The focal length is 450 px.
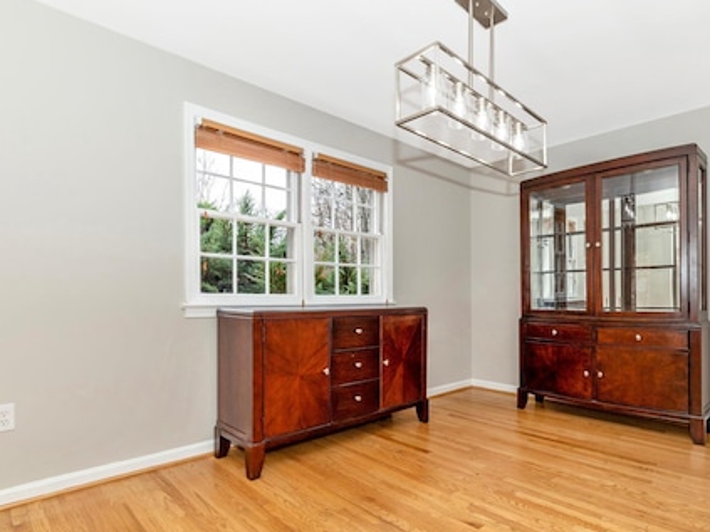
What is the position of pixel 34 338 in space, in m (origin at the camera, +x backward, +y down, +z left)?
(-2.20, 0.35, 1.51)

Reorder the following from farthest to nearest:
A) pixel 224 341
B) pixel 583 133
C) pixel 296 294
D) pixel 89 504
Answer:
pixel 583 133 > pixel 296 294 > pixel 224 341 > pixel 89 504

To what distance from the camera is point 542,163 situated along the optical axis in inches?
94.8

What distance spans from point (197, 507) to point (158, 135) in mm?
1997

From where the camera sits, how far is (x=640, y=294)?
3111 millimetres

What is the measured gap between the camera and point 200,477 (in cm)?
239

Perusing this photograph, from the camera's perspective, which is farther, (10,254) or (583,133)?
(583,133)

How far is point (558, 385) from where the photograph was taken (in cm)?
338

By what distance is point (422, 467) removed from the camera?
245cm

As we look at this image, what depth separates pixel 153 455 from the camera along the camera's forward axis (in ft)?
8.26

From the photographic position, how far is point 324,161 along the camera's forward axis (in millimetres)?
3437

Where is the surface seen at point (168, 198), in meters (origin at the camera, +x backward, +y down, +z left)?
(-2.68, -0.38, 1.07)

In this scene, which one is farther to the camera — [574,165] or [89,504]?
[574,165]

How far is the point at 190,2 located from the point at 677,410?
372cm

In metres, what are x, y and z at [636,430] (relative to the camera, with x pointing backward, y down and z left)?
(-3.03, 1.18, -2.03)

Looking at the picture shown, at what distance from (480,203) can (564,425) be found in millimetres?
2341

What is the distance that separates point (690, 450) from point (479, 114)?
245 centimetres

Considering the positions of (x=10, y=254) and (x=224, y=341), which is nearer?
(x=10, y=254)

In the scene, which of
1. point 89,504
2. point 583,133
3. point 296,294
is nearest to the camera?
point 89,504

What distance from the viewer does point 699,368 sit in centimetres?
275

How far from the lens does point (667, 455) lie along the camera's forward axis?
2.54 metres

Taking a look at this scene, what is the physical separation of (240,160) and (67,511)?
7.04 feet

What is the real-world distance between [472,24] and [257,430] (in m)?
2.33
